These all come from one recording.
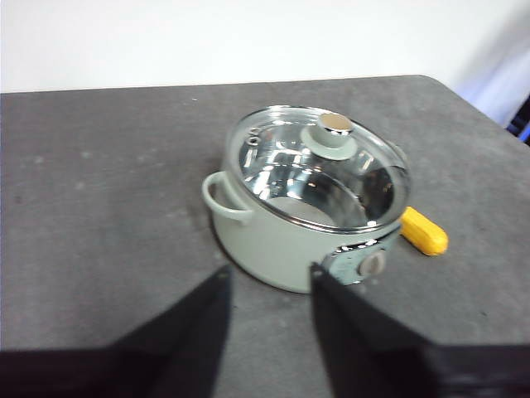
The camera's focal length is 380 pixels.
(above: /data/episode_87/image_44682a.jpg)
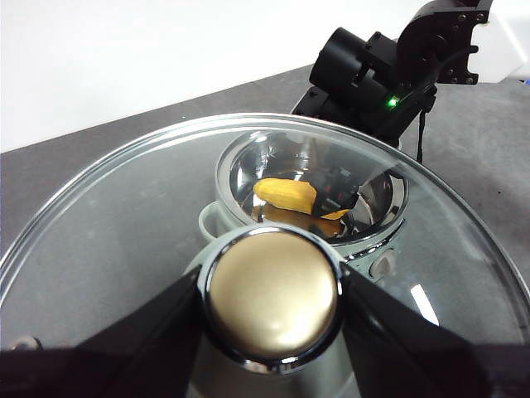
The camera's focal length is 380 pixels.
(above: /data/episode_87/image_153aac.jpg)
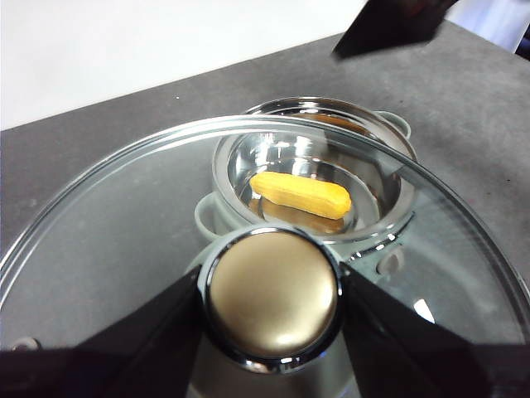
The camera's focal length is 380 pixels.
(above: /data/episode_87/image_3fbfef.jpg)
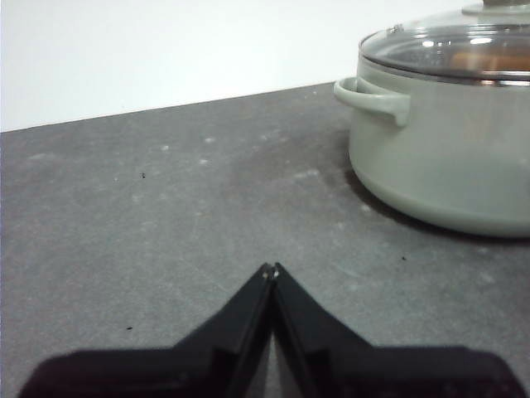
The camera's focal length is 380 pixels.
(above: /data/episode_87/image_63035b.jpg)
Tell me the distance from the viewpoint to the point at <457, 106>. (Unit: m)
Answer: roughly 0.265 metres
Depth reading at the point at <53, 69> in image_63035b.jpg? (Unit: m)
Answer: roughly 0.648 metres
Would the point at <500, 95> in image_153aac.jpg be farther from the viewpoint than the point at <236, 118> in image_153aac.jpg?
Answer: yes
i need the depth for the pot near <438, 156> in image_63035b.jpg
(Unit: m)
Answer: roughly 0.288 metres
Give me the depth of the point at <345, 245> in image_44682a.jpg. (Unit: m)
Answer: roughly 0.396 metres
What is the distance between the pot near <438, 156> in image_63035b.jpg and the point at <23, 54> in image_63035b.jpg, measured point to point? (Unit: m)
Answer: roughly 0.669 metres
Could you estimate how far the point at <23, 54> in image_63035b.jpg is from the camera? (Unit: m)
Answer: roughly 0.626 metres
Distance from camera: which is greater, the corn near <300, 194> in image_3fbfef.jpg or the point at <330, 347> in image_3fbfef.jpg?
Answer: the corn near <300, 194> in image_3fbfef.jpg
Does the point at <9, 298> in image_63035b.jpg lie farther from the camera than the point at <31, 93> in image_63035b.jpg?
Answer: no
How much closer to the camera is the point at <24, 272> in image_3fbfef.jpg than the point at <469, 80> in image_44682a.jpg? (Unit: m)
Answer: 1.118 metres
